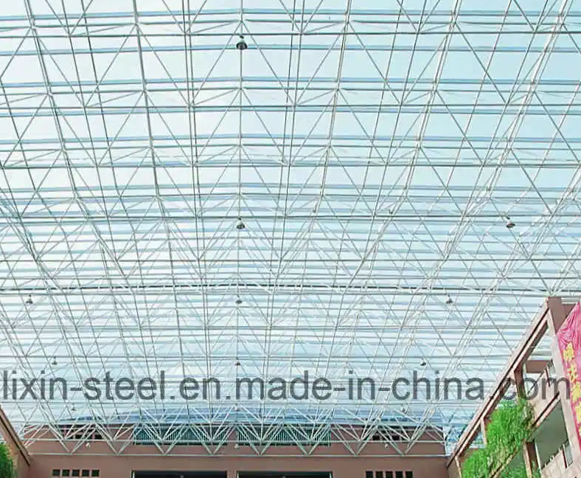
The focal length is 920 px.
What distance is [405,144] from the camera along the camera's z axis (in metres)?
27.8

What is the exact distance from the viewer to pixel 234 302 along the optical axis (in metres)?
36.2

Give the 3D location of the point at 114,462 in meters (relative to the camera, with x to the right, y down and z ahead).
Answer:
(-8.04, 10.22, 40.93)

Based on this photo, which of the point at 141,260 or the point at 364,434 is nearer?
the point at 141,260

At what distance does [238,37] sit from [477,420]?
19814 mm

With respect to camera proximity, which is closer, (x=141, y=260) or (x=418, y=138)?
(x=418, y=138)

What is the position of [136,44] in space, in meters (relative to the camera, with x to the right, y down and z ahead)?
(-4.05, -5.09, 24.32)

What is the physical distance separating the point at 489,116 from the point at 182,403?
21739 millimetres

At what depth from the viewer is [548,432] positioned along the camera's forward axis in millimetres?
32608

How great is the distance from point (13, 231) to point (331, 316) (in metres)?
13.4

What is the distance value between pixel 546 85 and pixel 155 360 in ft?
66.5

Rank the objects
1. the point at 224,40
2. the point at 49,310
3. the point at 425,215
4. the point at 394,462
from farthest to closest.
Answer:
the point at 394,462 → the point at 49,310 → the point at 425,215 → the point at 224,40

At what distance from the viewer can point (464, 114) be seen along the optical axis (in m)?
26.9

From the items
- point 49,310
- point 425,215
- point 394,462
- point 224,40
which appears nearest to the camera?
point 224,40

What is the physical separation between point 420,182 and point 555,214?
13.8 feet

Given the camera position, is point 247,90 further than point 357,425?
No

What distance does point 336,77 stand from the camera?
25.6 metres

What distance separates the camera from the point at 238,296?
3423 centimetres

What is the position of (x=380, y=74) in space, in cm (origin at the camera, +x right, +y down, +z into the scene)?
(239, -442, 2579)

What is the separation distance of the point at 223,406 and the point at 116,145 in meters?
19.2

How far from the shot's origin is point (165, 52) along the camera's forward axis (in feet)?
81.1

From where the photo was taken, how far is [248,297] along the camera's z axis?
35.7 m

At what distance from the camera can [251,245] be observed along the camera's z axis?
33.3 m
